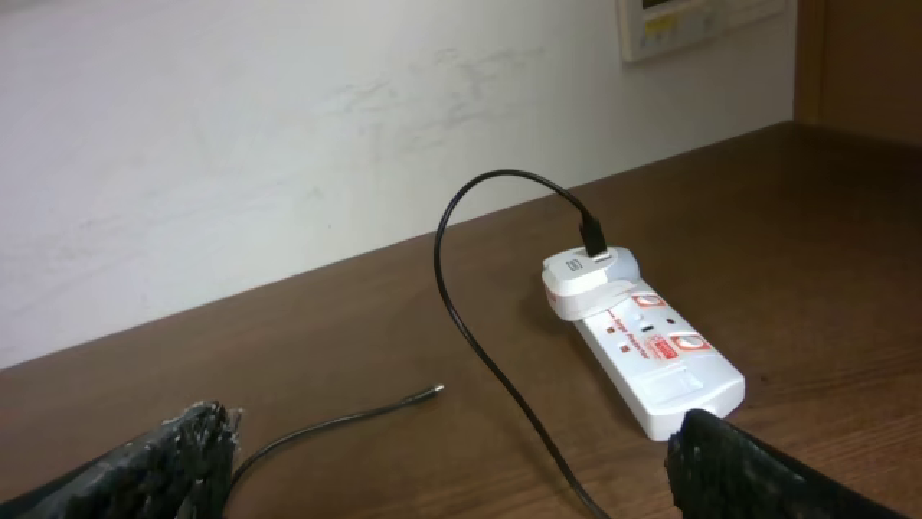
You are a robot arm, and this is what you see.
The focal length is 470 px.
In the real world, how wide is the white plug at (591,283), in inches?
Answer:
Approximately 2.8 in
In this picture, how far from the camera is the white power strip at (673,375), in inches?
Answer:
Approximately 11.3 in
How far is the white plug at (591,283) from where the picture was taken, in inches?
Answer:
Approximately 13.6 in
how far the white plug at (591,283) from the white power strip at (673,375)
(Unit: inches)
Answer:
Approximately 3.4 in
